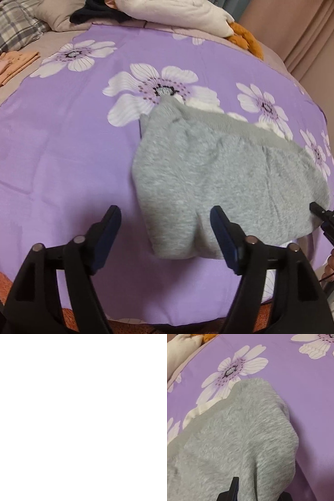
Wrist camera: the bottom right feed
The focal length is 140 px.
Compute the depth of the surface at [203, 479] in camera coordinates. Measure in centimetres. About 16.2 centimetres.
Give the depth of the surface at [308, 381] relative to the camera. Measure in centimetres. About 19.7 centimetres.
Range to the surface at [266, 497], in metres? About 0.079 metres.
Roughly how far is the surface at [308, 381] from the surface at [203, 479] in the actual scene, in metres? About 0.205 metres.
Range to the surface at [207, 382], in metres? About 0.419 metres.
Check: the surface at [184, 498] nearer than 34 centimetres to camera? Yes.
